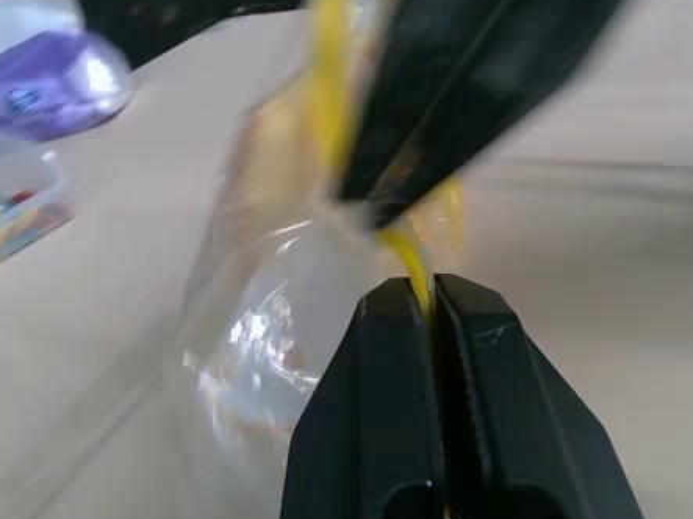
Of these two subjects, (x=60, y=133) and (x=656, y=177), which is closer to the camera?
(x=656, y=177)

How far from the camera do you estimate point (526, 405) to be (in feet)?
0.213

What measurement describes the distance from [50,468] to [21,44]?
1.435ft

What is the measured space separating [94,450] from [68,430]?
1.8 centimetres

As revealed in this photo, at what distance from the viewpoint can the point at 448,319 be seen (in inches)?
3.13

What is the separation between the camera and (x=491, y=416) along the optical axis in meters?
0.064

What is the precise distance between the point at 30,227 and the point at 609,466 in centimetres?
36.8

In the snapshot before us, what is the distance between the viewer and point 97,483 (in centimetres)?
19.0

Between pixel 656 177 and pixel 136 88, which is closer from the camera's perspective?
pixel 656 177

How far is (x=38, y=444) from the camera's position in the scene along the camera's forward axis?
0.693 ft

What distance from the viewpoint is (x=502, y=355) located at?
7.1cm

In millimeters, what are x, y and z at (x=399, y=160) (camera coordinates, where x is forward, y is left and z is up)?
(89, -8, 14)

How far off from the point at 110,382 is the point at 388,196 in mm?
172

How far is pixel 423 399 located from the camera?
0.066 m

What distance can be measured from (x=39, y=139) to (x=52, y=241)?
0.208m

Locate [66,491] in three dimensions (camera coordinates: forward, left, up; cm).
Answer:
(19.0, 8.5, -7.1)

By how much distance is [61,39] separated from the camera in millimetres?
511

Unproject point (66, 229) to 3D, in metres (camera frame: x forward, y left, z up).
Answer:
(0.364, 0.163, 0.018)

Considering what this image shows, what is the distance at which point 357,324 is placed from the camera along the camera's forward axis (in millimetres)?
80

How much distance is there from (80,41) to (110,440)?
42.5cm
